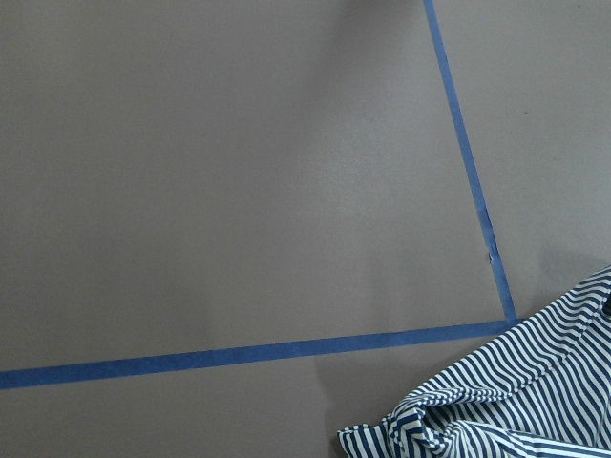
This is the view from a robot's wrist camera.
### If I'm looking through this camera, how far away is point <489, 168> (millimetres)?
approximately 372 millimetres

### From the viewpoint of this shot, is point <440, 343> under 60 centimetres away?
yes

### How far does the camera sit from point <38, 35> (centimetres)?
approximately 31.8 centimetres

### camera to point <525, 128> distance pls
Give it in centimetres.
approximately 39.6 centimetres

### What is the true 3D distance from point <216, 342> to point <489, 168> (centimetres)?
approximately 26.0 centimetres

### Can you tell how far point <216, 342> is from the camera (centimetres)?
approximately 27.8 centimetres

